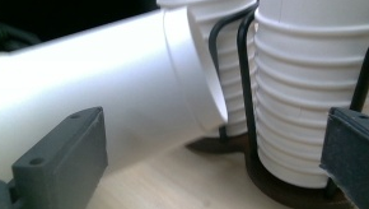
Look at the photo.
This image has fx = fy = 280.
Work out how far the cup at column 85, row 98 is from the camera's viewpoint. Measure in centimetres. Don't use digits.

twelve centimetres

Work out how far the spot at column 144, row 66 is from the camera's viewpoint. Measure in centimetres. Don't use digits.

twelve centimetres

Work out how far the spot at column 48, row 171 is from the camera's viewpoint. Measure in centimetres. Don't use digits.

six centimetres

